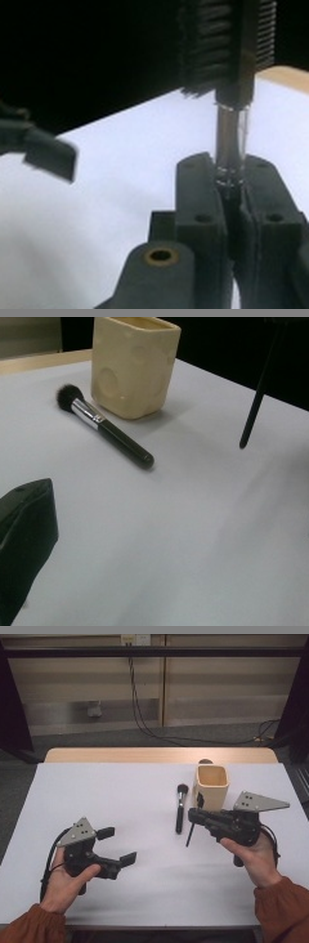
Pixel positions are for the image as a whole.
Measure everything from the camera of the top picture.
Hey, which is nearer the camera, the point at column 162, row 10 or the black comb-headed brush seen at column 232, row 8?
the black comb-headed brush seen at column 232, row 8
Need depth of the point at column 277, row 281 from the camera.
3.0 inches
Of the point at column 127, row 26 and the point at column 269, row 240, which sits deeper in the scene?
the point at column 127, row 26
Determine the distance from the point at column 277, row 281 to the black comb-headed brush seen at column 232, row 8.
2.0 inches
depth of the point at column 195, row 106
21.8 inches
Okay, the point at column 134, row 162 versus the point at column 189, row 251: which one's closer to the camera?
the point at column 189, row 251
